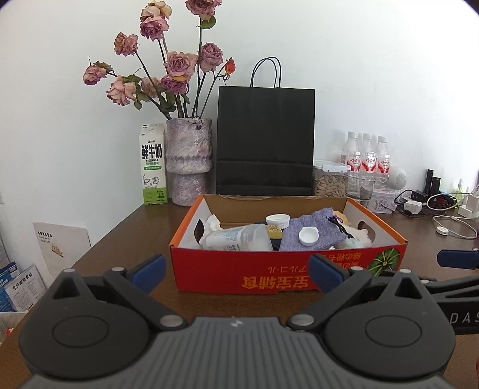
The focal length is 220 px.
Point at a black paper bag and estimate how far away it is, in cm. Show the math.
Position in the image: (265, 143)
Opposite edges: (217, 130), (314, 133)
Apparent size = sqrt((314 - 217)^2 + (133 - 130)^2) = 97 px
Real size ≈ 25.0 cm
Depth = focal length * real size / apparent size = 220 * 25.0 / 97 = 56.7 cm
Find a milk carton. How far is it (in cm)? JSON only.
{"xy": [152, 146], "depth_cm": 58.3}
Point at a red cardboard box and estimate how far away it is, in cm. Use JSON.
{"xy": [200, 270], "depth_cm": 26.2}
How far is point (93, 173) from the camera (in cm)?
71.0
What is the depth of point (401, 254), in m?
0.254
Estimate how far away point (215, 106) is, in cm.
62.8
